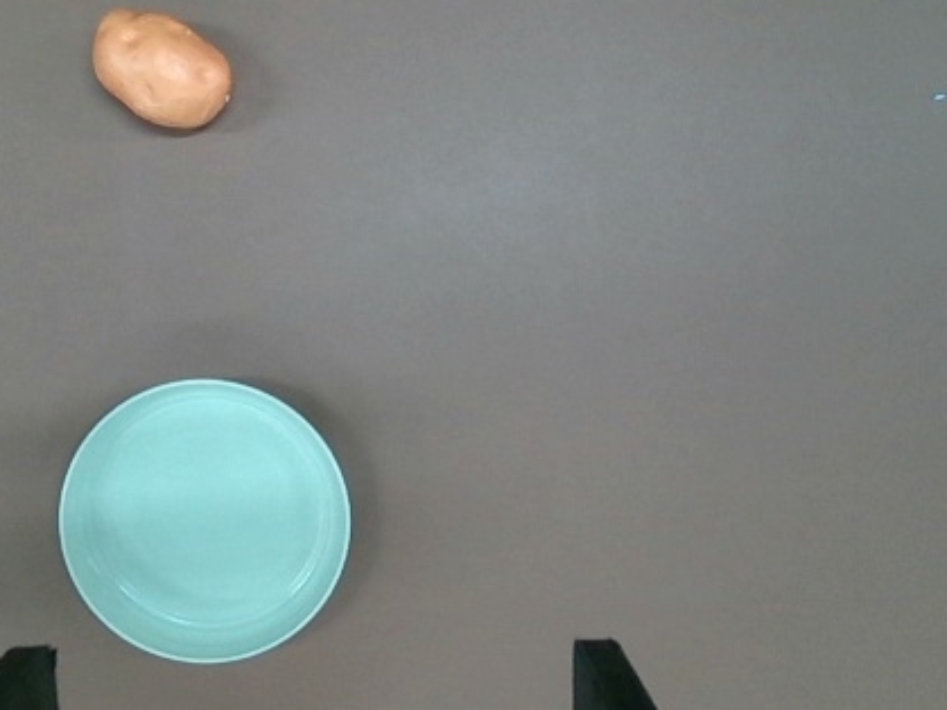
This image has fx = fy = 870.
**Question:** Determine whether the potato is narrower than 4.2 cm. Reply YES or NO.
**Answer:** NO

**Question:** How much does the potato measure along its longest side in centimeters?
**Answer:** 9.1 cm

**Question:** Distance of the potato from the lens in centimeters?
**Answer:** 54.5 cm

